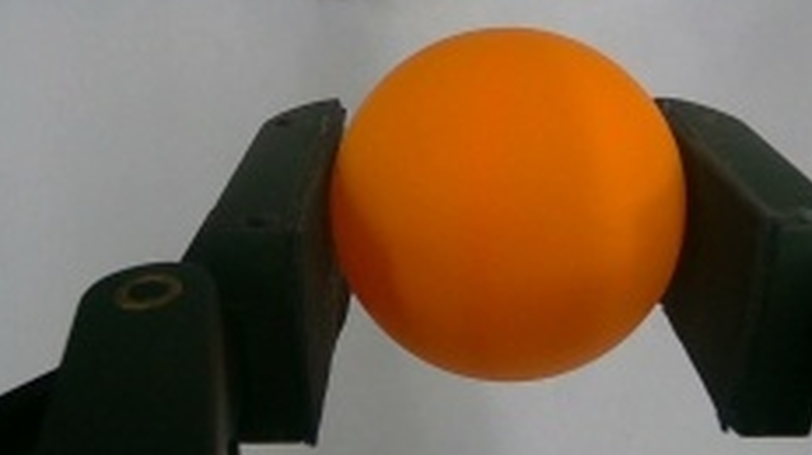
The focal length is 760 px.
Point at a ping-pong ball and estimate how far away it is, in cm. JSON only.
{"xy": [509, 190], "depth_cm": 8.4}
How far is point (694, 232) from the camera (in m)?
0.09
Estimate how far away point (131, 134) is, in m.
0.26
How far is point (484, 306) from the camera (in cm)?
8.6
